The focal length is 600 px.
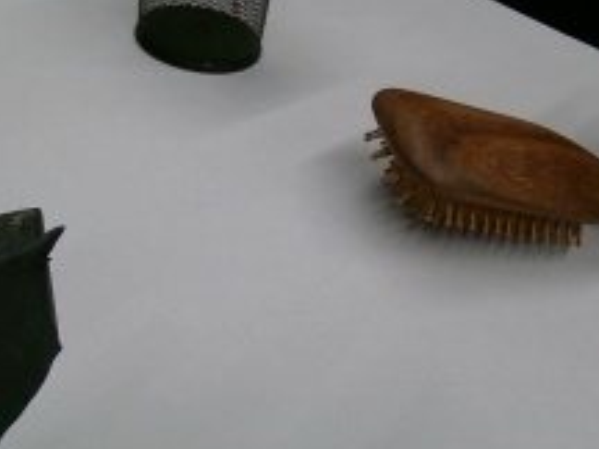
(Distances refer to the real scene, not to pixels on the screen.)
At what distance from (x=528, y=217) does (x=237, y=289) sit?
0.495ft

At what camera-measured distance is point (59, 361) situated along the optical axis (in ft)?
0.67

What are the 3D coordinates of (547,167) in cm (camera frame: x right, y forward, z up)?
(12.1, 29.3, 2.8)

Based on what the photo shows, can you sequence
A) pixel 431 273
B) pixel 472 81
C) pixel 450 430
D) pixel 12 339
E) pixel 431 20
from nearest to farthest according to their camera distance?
pixel 12 339 < pixel 450 430 < pixel 431 273 < pixel 472 81 < pixel 431 20

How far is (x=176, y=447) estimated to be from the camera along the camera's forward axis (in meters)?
0.19

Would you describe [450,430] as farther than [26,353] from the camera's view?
Yes

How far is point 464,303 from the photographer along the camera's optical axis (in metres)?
0.27

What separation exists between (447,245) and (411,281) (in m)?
0.04

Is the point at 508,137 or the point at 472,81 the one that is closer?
the point at 508,137

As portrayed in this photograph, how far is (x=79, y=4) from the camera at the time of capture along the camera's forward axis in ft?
1.34

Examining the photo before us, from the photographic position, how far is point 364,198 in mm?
314

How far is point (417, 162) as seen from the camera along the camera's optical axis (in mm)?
275

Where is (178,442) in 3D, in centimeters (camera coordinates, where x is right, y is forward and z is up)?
(-3.9, 19.2, -7.0)

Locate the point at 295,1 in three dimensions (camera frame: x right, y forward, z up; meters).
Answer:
(-0.003, 0.499, 0.184)

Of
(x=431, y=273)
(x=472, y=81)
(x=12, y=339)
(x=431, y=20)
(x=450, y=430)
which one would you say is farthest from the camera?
(x=431, y=20)

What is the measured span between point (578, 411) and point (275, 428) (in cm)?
12.4

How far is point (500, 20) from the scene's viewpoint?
22.88 inches

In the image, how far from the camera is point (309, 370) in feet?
0.74

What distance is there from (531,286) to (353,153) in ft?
0.39

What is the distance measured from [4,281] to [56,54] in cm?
31.3

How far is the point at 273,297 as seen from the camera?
248mm

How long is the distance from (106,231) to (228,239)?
0.170 ft

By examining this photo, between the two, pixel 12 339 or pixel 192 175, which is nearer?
pixel 12 339
